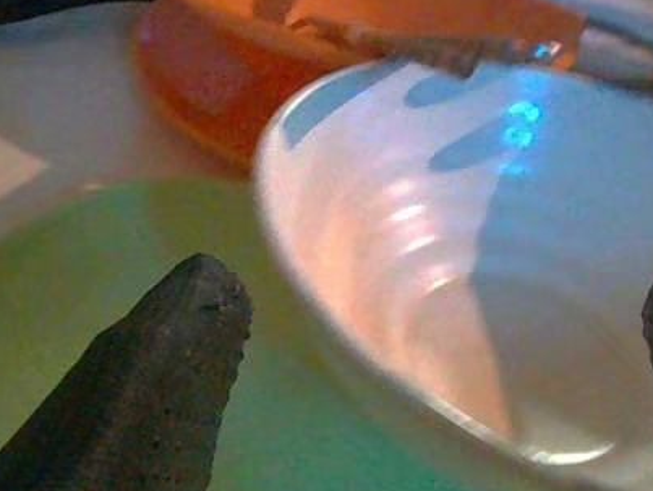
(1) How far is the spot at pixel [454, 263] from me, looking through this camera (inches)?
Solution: Around 7.9 in.
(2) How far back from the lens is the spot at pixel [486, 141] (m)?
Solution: Around 0.201 m.
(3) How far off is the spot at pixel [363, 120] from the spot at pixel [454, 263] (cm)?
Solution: Around 5.3 cm.
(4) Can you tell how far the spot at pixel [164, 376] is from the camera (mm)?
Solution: Around 73 mm.
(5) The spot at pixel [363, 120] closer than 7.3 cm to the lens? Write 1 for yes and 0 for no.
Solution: 0
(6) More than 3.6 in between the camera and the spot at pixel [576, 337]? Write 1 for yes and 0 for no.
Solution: 1
